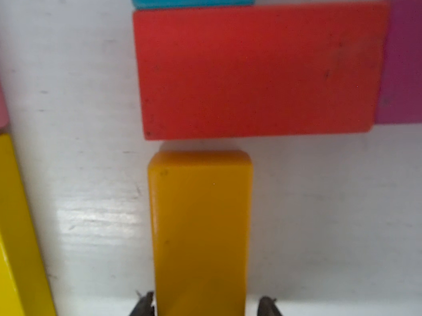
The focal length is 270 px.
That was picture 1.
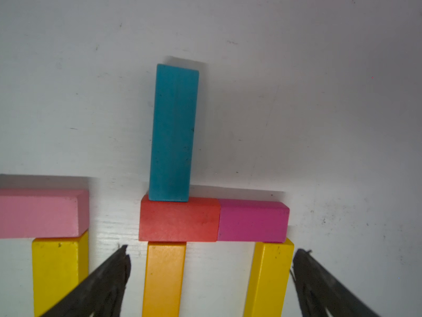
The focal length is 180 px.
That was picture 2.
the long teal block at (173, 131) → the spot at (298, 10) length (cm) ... 13.7
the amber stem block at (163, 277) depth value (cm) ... 13.6
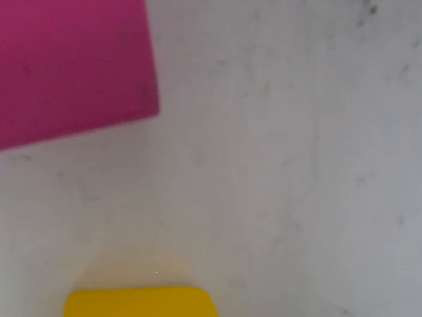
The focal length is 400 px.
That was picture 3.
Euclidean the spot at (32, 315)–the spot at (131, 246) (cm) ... 2.5
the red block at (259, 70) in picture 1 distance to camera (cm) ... 6.6
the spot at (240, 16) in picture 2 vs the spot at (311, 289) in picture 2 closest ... spot at (311, 289) in picture 2
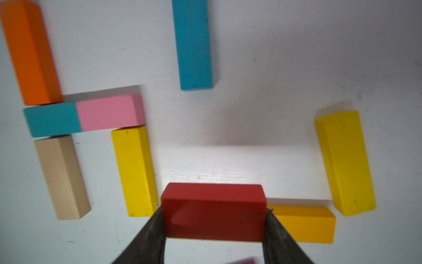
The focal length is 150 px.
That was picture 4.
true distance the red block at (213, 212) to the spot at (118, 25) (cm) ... 16.9
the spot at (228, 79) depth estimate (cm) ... 13.9
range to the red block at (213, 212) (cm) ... 8.0
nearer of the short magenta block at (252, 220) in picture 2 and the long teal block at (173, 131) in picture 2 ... long teal block
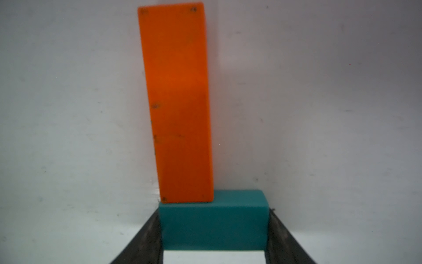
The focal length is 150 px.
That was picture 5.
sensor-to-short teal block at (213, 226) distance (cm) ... 7.8
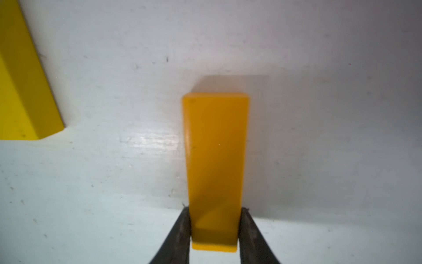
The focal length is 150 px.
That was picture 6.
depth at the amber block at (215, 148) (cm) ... 7.0
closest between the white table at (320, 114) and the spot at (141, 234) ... white table at (320, 114)
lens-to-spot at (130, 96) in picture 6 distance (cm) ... 7.7
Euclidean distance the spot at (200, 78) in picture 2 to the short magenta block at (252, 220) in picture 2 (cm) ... 11.3
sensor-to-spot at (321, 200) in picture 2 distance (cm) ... 17.3
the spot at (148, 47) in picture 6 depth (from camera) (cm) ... 6.8
